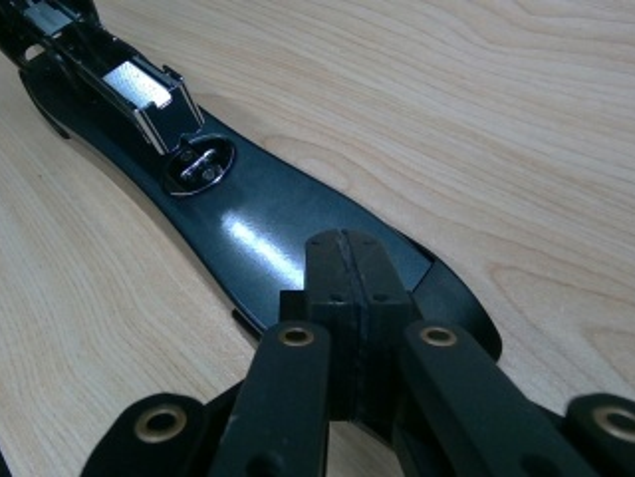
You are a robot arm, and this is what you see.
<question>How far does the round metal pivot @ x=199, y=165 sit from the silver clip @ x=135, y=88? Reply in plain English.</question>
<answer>The vector from the silver clip @ x=135, y=88 to the round metal pivot @ x=199, y=165 has a length of 0.031 m.</answer>
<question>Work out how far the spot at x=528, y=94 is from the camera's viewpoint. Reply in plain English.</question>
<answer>Seen from the camera, the spot at x=528, y=94 lies at a depth of 0.163 m.</answer>
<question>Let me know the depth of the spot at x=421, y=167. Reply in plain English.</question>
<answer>Judging by eye, the spot at x=421, y=167 is 0.153 m from the camera.</answer>
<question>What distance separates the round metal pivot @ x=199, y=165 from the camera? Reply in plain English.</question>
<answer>The camera depth at the round metal pivot @ x=199, y=165 is 0.145 m.</answer>
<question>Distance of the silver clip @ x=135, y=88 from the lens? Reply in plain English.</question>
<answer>The camera depth at the silver clip @ x=135, y=88 is 0.132 m.</answer>
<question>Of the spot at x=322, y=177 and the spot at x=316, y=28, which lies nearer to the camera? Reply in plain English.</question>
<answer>Depth-wise, of the spot at x=322, y=177 and the spot at x=316, y=28, the nearer is the spot at x=322, y=177.</answer>
